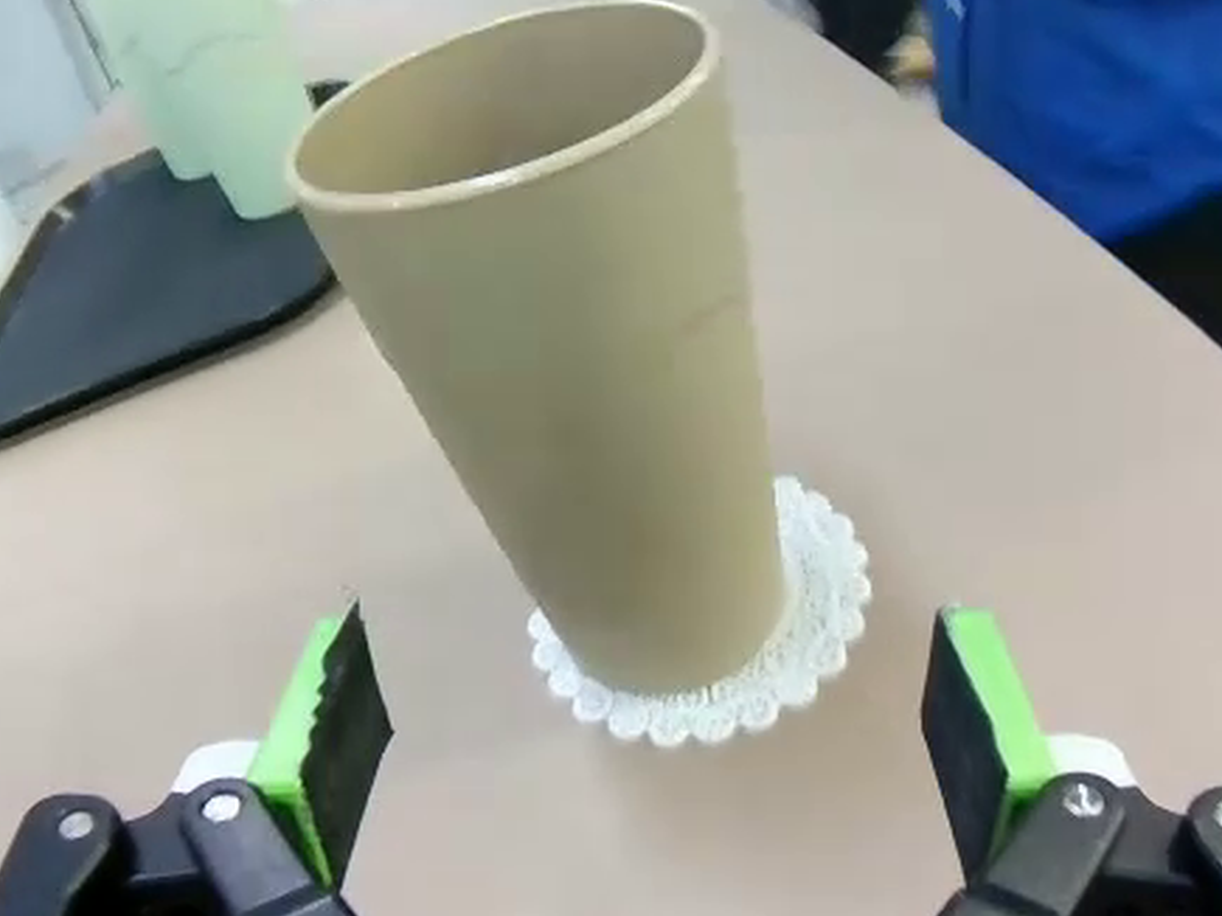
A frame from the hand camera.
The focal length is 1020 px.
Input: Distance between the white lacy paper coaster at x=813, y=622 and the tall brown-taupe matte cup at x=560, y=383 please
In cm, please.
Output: approx 12.3 centimetres
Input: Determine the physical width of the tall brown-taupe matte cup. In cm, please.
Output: 7.1 centimetres or so.
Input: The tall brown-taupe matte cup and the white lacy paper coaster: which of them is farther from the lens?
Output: Looks like the white lacy paper coaster.
